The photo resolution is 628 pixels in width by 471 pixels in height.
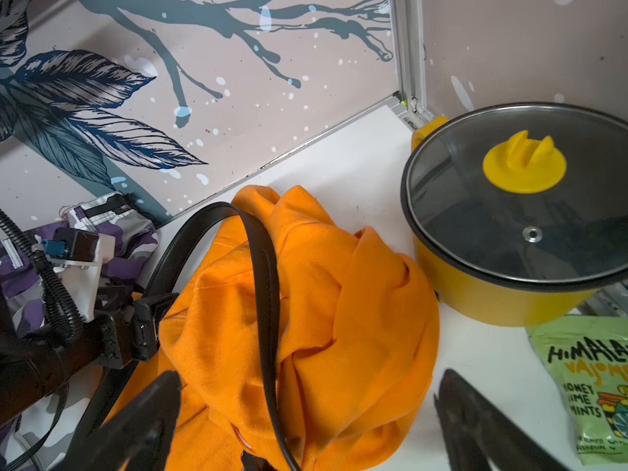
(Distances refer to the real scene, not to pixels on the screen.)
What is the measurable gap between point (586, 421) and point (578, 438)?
13mm

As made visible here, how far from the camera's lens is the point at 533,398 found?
0.772 ft

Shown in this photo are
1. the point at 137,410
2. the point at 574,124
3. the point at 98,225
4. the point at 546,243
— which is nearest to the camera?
the point at 137,410

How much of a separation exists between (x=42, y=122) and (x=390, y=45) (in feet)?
1.995

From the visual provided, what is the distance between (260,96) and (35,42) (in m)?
0.317

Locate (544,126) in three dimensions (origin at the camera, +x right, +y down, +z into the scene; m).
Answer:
(0.193, -0.085, 0.225)

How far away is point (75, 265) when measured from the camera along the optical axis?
0.279 meters

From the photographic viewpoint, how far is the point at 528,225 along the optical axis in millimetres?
185

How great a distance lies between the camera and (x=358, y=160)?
0.461 m

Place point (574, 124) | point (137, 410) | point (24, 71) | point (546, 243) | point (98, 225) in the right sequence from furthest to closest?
point (98, 225), point (24, 71), point (574, 124), point (546, 243), point (137, 410)

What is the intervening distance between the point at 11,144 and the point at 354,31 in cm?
60.7

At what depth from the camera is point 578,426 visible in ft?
0.694

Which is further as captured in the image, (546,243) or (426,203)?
(426,203)

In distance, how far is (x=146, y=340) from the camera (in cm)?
30.4

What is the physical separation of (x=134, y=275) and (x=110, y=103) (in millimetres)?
277

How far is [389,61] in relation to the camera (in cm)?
49.7

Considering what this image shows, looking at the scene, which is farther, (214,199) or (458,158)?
(214,199)

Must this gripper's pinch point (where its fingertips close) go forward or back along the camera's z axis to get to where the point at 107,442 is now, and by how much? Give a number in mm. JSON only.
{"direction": "back", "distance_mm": 33}

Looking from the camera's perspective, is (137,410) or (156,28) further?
(156,28)

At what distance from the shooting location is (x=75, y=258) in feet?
0.895

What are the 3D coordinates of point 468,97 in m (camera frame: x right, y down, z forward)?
(0.222, -0.185, 0.382)

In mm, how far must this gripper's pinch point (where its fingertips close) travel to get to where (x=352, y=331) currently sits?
90

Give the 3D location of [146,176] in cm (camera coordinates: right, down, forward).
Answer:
(-34.3, -11.4, 53.1)

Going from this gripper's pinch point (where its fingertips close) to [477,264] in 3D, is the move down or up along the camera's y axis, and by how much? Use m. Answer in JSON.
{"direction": "up", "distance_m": 0.031}

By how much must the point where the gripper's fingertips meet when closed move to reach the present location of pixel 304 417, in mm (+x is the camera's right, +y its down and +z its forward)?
(-5, 61, 78)

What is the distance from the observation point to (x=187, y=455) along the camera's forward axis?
26.7 cm

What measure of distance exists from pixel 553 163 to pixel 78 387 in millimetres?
577
